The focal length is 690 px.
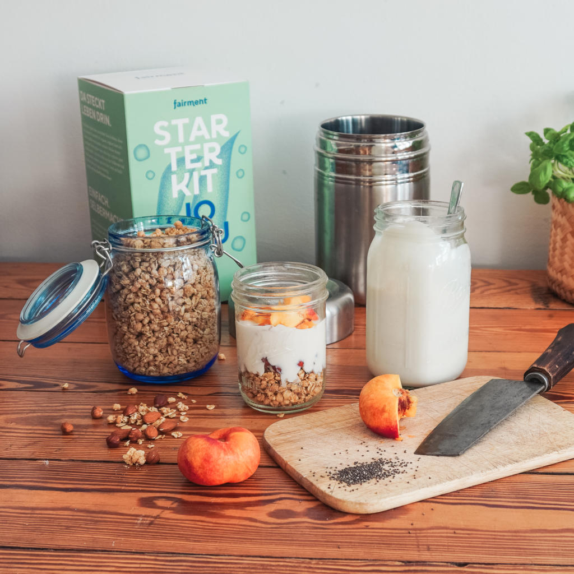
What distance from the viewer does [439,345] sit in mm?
896

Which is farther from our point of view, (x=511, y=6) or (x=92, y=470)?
(x=511, y=6)

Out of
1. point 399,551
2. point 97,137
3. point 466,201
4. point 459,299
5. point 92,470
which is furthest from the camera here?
point 466,201

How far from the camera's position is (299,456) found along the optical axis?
749mm

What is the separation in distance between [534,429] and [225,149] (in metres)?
0.64

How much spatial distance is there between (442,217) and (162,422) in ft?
1.41

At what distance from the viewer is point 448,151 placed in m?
1.32

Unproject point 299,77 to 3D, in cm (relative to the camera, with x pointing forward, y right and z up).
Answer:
(129, 2, 39)

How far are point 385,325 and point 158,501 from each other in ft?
1.21

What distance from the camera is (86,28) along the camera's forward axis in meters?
1.28

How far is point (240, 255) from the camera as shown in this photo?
1219 mm

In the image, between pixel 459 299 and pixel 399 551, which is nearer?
pixel 399 551

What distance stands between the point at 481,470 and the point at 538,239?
777 mm

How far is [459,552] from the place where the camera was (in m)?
0.62

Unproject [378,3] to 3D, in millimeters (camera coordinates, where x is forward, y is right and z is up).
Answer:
(1242, 163, 508)

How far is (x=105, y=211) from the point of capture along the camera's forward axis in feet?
3.87

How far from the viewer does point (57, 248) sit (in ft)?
4.70

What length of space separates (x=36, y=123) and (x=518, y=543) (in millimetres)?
1143

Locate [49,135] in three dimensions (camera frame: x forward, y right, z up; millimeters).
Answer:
(1354, -465, 295)

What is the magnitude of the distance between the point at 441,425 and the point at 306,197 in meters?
0.69

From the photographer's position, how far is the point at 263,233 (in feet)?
4.61

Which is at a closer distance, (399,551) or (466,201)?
(399,551)

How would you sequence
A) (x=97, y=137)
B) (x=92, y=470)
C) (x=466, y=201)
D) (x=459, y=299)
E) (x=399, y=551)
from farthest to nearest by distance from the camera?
(x=466, y=201) > (x=97, y=137) > (x=459, y=299) > (x=92, y=470) > (x=399, y=551)
